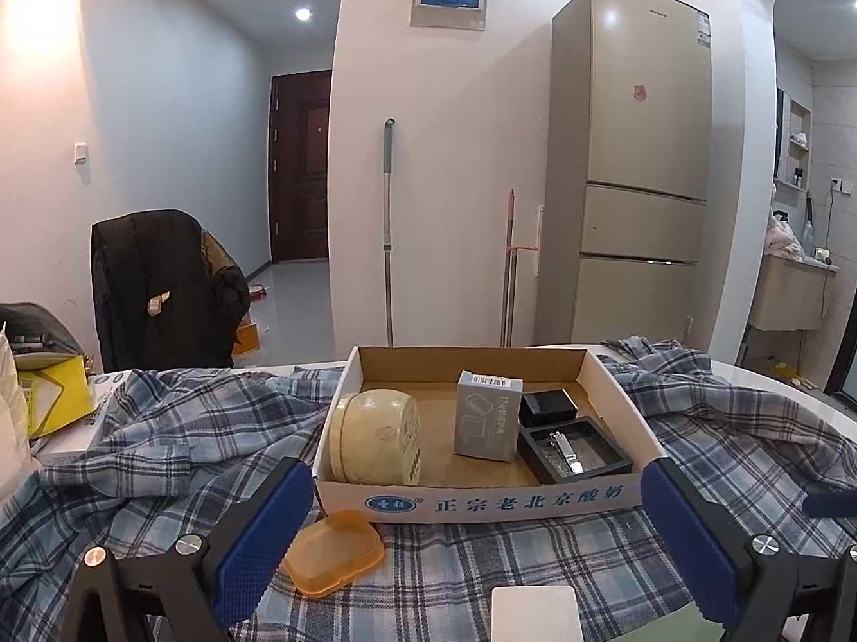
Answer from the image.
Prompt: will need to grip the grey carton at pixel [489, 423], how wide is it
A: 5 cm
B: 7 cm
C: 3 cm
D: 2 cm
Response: A

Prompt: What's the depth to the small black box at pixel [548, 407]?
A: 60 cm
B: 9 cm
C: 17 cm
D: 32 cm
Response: D

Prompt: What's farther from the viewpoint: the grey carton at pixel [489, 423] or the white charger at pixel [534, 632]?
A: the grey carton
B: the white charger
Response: A

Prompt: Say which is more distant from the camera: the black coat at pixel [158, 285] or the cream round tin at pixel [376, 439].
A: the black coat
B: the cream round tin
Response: A

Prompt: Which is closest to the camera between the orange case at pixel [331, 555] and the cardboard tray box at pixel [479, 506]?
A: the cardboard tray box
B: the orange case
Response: B

